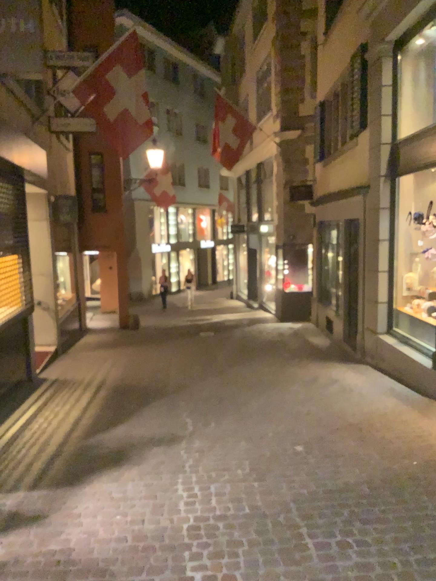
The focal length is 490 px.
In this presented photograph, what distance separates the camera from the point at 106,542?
2844 millimetres

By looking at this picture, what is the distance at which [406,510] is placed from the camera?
313 cm

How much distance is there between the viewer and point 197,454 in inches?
163

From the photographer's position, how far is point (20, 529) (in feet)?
9.86

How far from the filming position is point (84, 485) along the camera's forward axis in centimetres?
358

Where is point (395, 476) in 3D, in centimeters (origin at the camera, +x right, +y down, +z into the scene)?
(132, 143, 362)

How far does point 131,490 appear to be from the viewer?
3.49 metres

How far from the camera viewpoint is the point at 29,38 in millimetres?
4078

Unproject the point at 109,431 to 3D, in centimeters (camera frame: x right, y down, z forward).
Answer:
(-104, 142, 471)

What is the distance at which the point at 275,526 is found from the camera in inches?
118

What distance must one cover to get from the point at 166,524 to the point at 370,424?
97.0 inches

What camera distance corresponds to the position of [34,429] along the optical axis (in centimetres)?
479

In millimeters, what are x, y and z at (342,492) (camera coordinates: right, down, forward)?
(875, 1449, 3395)

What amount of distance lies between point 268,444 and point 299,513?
3.83ft
